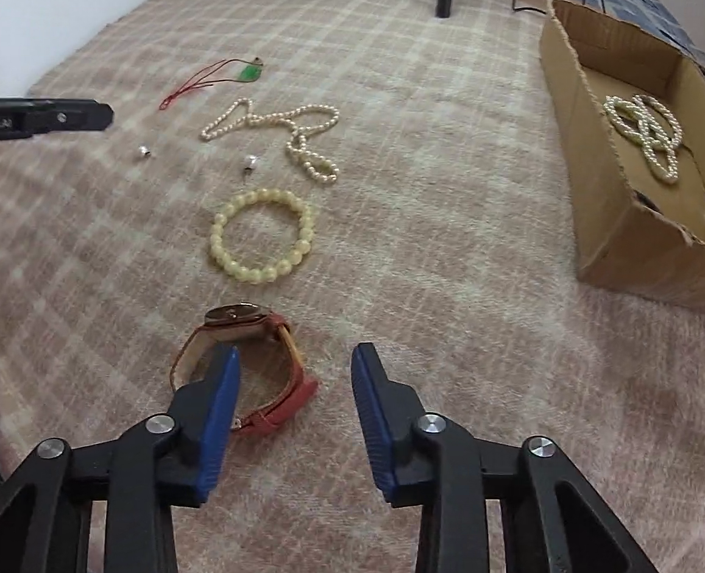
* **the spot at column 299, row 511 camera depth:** 5.4 inches
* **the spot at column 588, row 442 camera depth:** 5.6 inches
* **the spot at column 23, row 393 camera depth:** 6.2 inches
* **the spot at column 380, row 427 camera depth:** 3.3 inches
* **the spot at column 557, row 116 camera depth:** 9.2 inches
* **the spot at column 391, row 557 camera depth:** 5.0 inches
